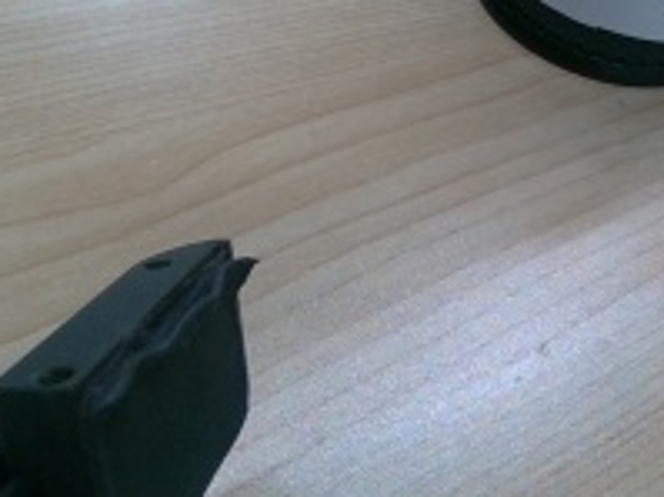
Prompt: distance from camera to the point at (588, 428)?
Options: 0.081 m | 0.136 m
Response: 0.136 m

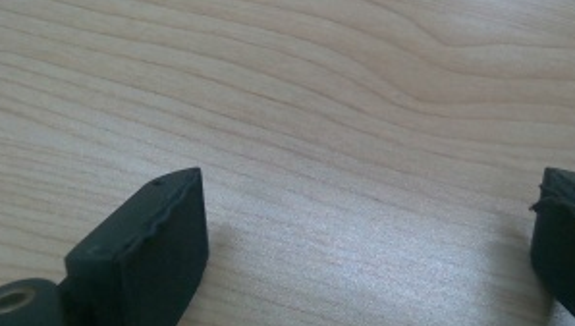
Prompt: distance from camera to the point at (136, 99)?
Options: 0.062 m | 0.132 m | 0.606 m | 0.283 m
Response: 0.132 m

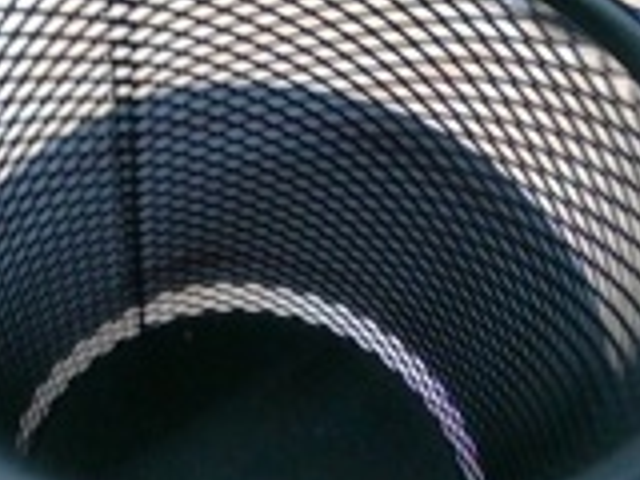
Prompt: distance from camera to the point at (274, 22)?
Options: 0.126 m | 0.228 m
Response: 0.126 m

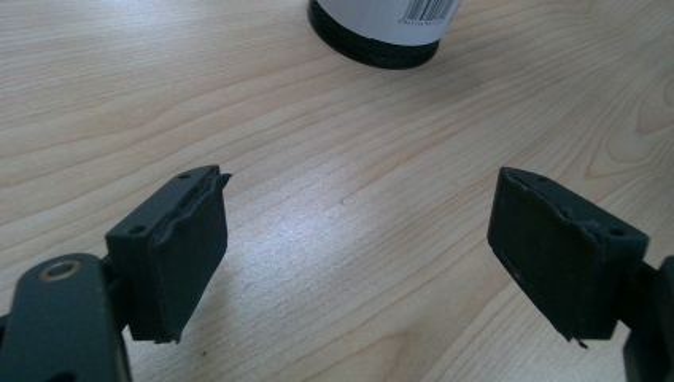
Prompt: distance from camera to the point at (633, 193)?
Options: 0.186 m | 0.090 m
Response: 0.186 m

